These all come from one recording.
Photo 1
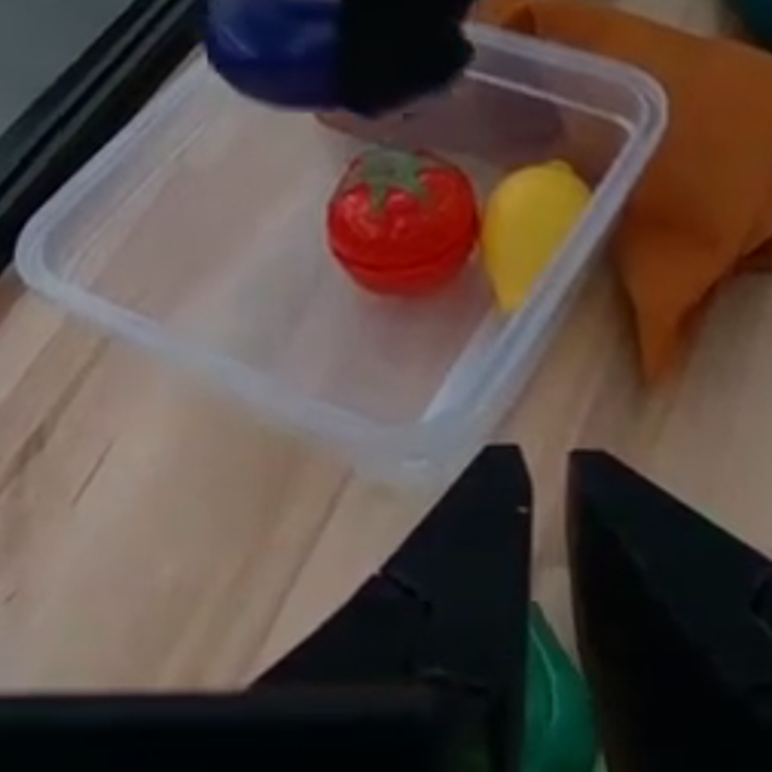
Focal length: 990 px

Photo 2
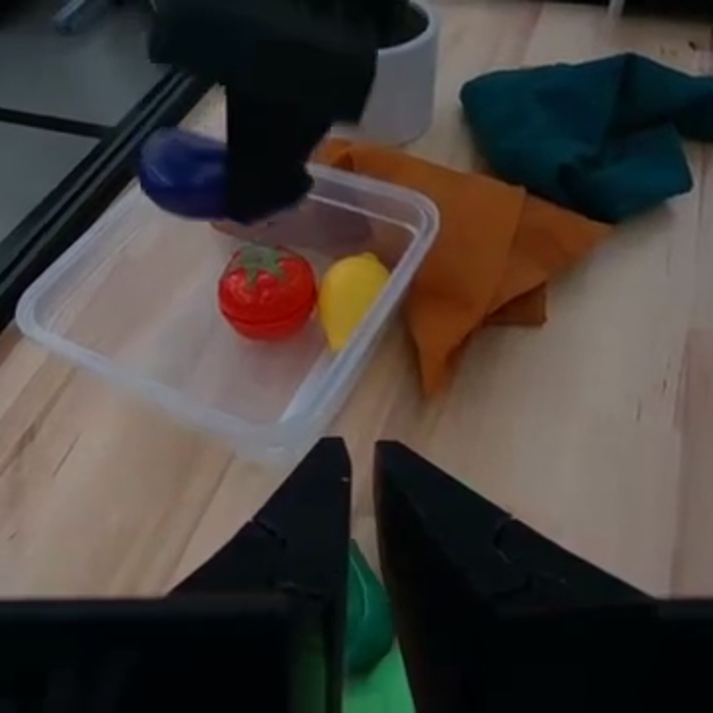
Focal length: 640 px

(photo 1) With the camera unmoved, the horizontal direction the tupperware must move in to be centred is right.
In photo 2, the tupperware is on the left.
